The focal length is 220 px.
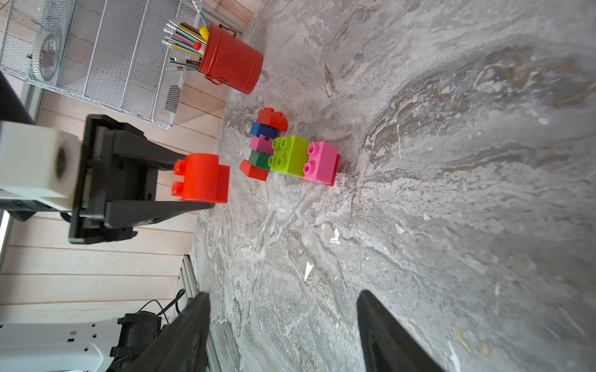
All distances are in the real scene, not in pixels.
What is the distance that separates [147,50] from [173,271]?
0.613 metres

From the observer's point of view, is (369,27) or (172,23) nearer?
(369,27)

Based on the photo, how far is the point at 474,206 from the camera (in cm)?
13.0

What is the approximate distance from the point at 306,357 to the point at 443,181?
187 millimetres

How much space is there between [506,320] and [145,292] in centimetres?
85.1

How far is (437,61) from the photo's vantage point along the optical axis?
0.161 meters

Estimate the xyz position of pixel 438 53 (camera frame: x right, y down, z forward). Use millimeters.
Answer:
(102, -91, 162)

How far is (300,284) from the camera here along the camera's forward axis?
9.15 inches

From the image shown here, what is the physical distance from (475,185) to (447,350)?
88 millimetres

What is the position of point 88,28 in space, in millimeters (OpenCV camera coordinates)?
(-500, -352, 474)

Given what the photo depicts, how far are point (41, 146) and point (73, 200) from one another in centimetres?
8.1

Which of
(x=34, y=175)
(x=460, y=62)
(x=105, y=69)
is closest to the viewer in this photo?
(x=34, y=175)

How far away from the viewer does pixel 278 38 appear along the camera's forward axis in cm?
41.7

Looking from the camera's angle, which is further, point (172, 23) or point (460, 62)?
point (172, 23)

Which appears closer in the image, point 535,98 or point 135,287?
point 535,98

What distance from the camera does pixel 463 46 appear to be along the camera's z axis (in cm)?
14.9

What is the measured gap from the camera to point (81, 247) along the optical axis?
566mm

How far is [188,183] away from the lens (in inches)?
5.81

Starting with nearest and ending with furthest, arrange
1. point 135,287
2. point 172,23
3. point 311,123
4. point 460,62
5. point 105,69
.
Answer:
1. point 460,62
2. point 311,123
3. point 172,23
4. point 105,69
5. point 135,287

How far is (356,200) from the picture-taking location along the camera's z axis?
195mm

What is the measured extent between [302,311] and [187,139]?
2.063 ft

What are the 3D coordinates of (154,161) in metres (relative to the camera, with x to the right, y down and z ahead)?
(-0.128, -0.020, 0.184)

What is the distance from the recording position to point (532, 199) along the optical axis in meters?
0.112
